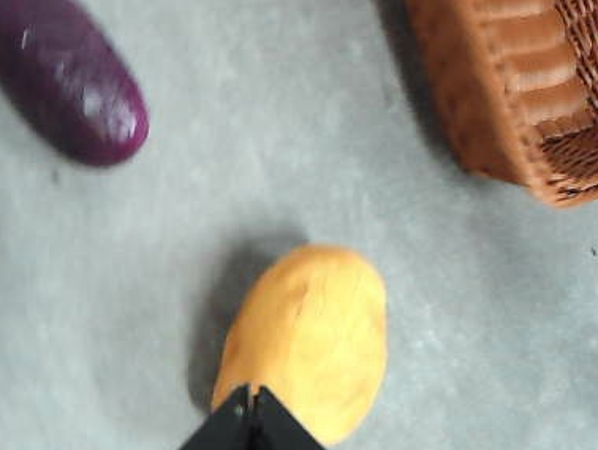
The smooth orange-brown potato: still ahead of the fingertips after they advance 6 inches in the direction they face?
No

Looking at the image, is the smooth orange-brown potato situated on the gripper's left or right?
Right

